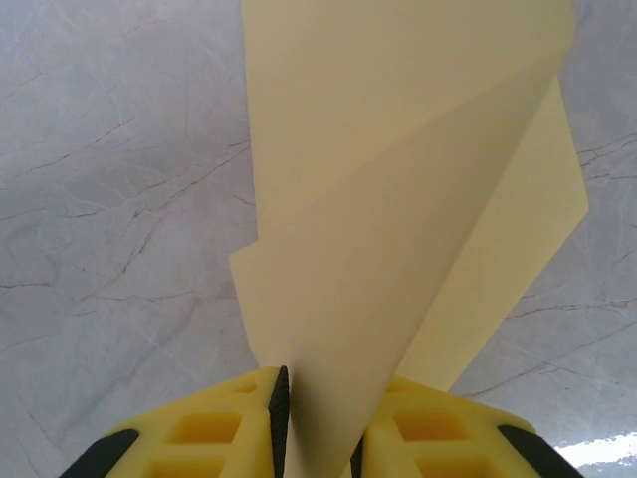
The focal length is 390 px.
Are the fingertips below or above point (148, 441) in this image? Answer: above
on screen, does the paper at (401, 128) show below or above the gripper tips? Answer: above
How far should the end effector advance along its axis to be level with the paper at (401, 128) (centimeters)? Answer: 5.3 centimeters
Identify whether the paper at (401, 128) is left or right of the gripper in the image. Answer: right
